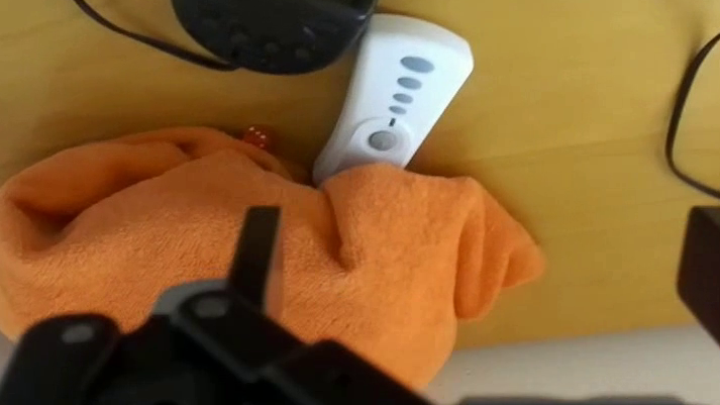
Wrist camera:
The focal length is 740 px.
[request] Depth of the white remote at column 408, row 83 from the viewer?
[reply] approximately 37.8 cm
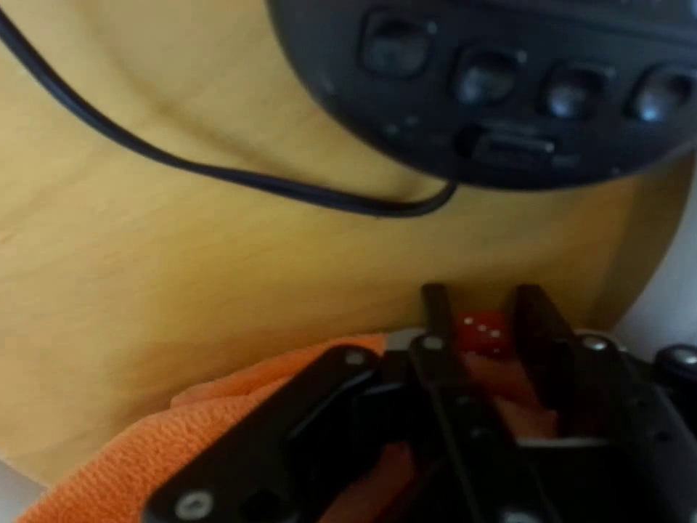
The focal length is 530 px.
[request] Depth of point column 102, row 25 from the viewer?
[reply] approximately 12.2 cm
